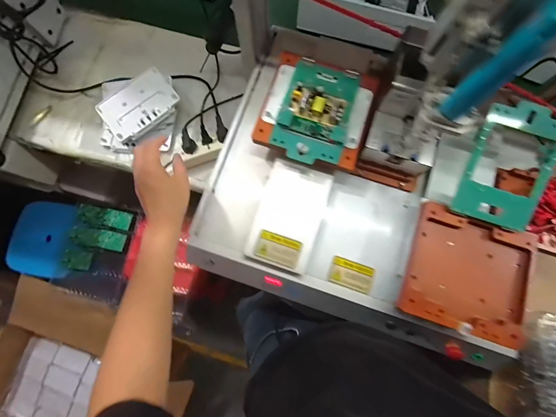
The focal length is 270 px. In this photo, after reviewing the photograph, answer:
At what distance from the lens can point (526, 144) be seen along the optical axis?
0.533 metres

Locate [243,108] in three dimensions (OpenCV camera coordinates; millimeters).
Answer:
(-75, -217, 591)

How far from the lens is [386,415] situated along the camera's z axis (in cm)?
29.8

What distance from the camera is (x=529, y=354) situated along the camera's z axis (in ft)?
1.571

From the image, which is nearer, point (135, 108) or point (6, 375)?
point (135, 108)

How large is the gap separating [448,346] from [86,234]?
43.88 inches

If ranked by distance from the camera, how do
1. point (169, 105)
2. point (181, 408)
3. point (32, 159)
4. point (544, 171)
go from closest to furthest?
1. point (544, 171)
2. point (169, 105)
3. point (32, 159)
4. point (181, 408)

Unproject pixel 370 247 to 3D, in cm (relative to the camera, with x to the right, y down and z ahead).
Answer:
(18.2, 7.7, 53.4)

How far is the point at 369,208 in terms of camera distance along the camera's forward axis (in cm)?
55.4

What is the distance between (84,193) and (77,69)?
1.522 ft

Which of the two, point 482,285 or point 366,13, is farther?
point 366,13

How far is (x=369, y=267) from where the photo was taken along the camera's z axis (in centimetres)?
52.4

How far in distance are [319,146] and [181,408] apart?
40.97 inches

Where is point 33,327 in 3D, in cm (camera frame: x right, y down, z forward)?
(-89.1, 43.4, 99.2)

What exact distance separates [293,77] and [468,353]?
2.014 feet

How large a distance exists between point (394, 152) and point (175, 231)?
39.5cm

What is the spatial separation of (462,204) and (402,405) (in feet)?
1.079

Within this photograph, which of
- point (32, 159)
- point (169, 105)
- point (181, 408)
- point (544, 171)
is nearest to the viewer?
point (544, 171)

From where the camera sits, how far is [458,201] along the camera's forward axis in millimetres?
466

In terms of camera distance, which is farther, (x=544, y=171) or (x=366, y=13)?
(x=366, y=13)

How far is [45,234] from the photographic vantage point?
1.023 m

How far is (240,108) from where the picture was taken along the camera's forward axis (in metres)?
0.595

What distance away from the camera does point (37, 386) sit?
1138 mm
